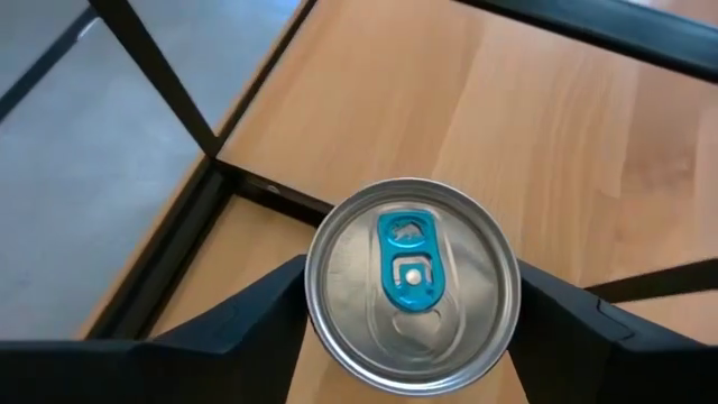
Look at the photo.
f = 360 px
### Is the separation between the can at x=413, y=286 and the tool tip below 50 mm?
Yes

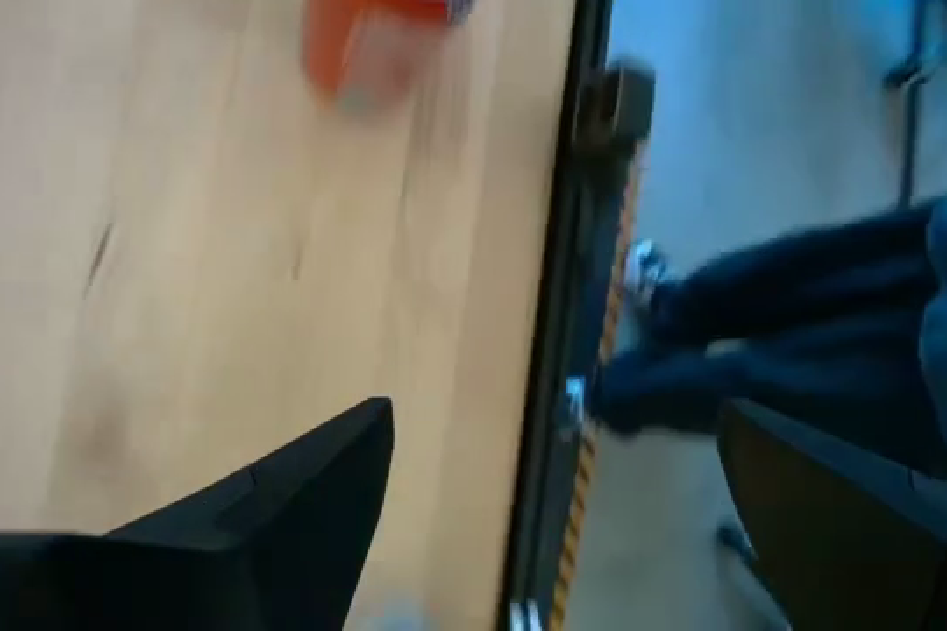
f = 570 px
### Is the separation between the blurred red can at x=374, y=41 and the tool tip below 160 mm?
No

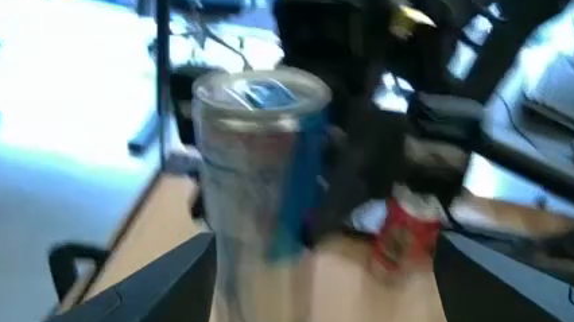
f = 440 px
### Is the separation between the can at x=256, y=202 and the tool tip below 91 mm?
Yes

